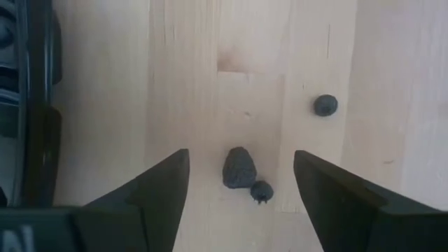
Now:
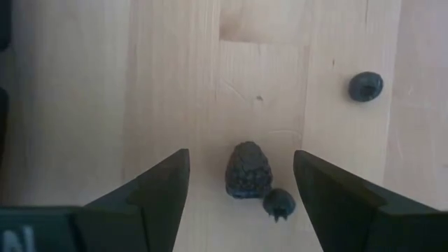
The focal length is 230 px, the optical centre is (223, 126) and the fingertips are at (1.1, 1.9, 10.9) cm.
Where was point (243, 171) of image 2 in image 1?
[235, 168]
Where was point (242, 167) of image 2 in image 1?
[234, 165]
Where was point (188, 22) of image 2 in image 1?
[193, 57]
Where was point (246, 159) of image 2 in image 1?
[237, 159]
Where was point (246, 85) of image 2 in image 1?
[237, 104]
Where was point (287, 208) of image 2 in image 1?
[267, 194]
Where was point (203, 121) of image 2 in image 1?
[205, 132]
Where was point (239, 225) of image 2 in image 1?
[232, 208]
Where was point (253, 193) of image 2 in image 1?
[242, 184]
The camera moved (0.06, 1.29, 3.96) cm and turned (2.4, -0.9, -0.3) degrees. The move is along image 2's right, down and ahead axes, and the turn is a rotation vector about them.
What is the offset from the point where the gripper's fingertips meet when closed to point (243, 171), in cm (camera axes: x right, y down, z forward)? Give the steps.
Match in image 1: (235, 168)
Lens distortion: small
Corrected for the turn = (235, 168) rotated by (-2.4, 0.9, 0.3) degrees = (238, 178)
Disparity in y = 178 - 171 = 7 px, too small to triangulate
Depth: about 10.7 cm
Right of the camera = (x - centre x) * depth / focal length = (243 - 223) * 10.7 / 230 = 0.9 cm
Down from the camera = (y - centre y) * depth / focal length = (171 - 126) * 10.7 / 230 = 2.1 cm
Offset = (right, down, depth) - fingertips = (0.9, 2.1, 10.7) - (1.1, 1.9, 10.9) = (-0.2, 0.2, -0.2) cm
Is that point where the fingertips would close? yes
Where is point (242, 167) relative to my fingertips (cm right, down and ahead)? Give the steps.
Match in image 1: (234, 165)
Lens distortion: small
Corrected for the turn = (234, 165) rotated by (-2.4, 0.9, 0.3) degrees = (237, 175)
Disparity in y = 175 - 167 = 8 px, too small to triangulate
Depth: about 10.7 cm
Right of the camera = (x - centre x) * depth / focal length = (242 - 223) * 10.7 / 230 = 0.9 cm
Down from the camera = (y - centre y) * depth / focal length = (167 - 126) * 10.7 / 230 = 1.9 cm
Offset = (right, down, depth) - fingertips = (0.9, 1.9, 10.7) - (1.1, 1.9, 10.9) = (-0.2, 0.0, -0.2) cm
Is that point where the fingertips would close? yes
